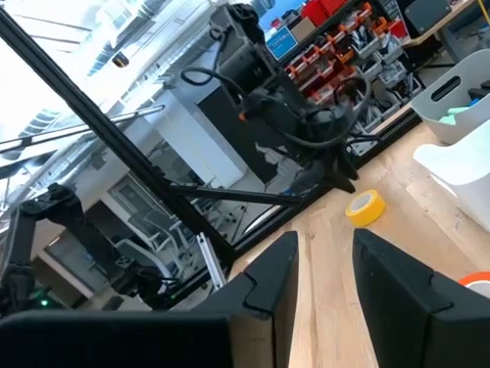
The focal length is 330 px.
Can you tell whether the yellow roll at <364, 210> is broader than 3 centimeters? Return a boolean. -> True
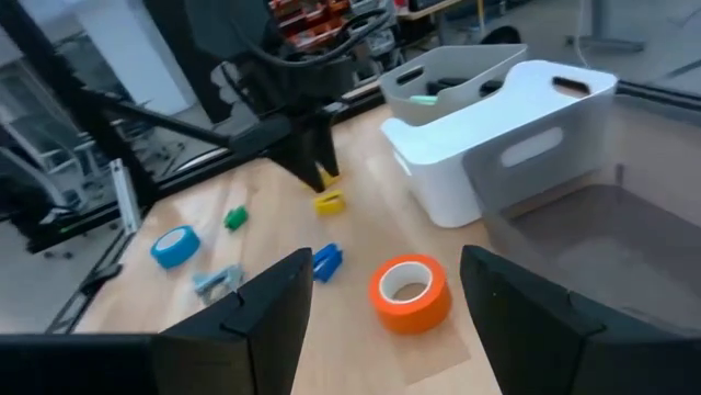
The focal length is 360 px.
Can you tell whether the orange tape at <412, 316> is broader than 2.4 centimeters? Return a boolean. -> True
